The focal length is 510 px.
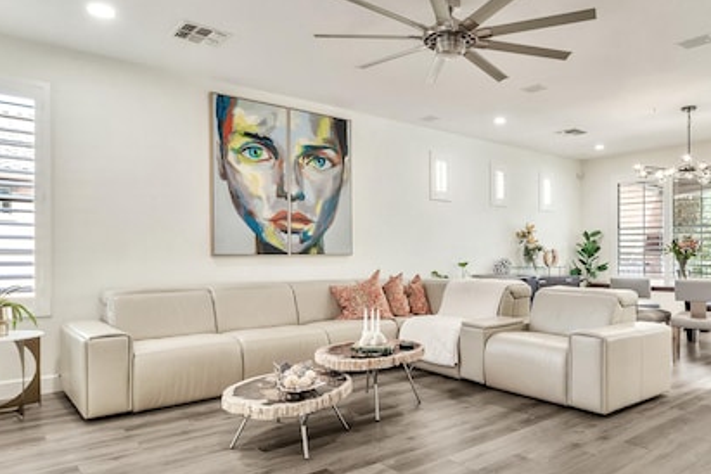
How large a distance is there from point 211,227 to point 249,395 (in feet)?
8.26

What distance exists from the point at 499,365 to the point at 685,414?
141 cm

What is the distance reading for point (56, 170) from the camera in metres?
4.53

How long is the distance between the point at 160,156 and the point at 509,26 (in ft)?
11.5

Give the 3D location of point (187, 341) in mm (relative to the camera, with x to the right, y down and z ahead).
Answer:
(-1338, 855, 4305)

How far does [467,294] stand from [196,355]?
266 centimetres

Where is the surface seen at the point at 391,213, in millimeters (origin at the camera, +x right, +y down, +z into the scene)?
(493, -296, 6622)

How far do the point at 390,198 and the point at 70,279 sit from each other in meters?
3.59

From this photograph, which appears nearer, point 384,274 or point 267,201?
point 267,201

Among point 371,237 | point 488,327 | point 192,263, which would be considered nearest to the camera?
point 488,327

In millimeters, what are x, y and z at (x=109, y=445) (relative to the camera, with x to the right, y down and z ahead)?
(-1501, 1295, 3320)

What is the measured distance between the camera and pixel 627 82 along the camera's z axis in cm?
489

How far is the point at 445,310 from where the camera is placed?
542 cm

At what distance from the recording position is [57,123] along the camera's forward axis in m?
4.57

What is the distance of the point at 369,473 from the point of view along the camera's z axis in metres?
2.72

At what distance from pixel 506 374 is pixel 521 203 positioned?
184 inches

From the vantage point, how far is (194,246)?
5.20 m

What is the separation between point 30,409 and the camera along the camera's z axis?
411 centimetres

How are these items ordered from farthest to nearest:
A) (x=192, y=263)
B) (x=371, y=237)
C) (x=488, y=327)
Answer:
(x=371, y=237)
(x=192, y=263)
(x=488, y=327)

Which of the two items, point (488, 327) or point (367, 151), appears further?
point (367, 151)

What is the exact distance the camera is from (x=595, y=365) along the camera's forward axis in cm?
346

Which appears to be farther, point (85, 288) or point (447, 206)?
point (447, 206)

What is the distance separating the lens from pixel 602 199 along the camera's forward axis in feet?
29.3
